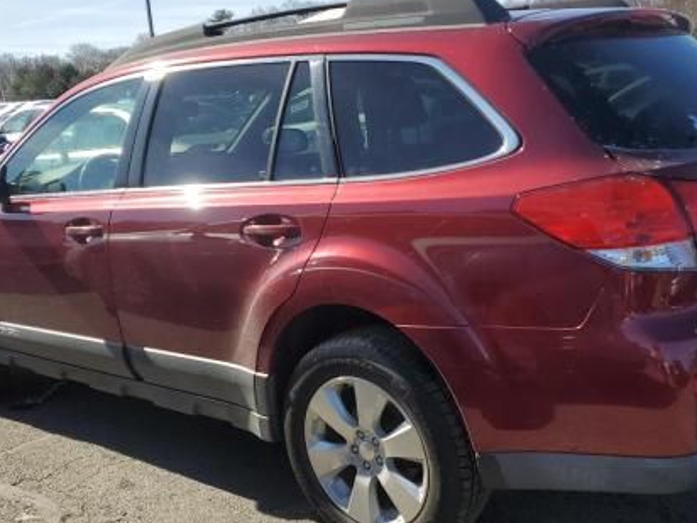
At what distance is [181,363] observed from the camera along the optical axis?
141 inches

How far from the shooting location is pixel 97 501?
3718mm

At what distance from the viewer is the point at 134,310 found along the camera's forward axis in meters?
3.70

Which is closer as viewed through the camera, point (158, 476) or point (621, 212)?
point (621, 212)

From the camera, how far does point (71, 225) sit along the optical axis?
12.8 ft

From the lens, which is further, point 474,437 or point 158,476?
point 158,476

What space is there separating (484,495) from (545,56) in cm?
141

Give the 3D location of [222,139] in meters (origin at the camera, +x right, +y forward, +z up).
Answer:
(-0.49, 3.48, 0.48)

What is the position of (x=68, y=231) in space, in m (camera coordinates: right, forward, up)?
(-1.23, 3.91, 0.13)

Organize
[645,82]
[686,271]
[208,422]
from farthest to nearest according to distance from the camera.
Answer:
[208,422] > [645,82] > [686,271]

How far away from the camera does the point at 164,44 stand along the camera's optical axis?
3.91 metres

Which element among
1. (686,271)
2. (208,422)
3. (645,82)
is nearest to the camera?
(686,271)

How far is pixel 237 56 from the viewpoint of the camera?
11.4ft

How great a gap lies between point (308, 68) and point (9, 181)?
198 cm

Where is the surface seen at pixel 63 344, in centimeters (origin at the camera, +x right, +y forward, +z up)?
(-133, 413, -39)

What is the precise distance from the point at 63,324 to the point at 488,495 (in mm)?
2208

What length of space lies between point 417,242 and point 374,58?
72cm

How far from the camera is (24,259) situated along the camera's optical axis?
4.18 meters

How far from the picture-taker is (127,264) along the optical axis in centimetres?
365

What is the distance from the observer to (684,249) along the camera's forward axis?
7.78 feet

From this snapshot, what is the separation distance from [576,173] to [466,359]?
64cm

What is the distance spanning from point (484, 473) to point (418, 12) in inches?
60.8

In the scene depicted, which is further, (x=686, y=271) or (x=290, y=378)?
(x=290, y=378)
